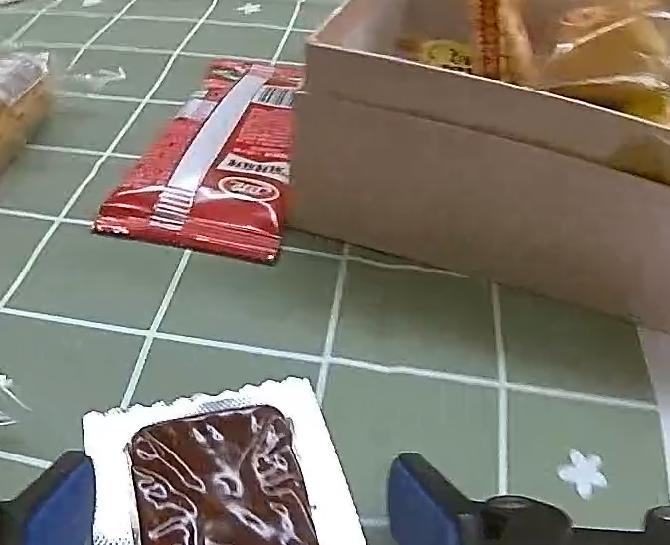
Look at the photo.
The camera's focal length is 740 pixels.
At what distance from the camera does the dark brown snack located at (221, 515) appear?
~16.0 centimeters.

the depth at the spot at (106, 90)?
~33.0 centimeters.

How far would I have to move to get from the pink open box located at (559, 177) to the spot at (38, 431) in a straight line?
~16.5 centimeters.

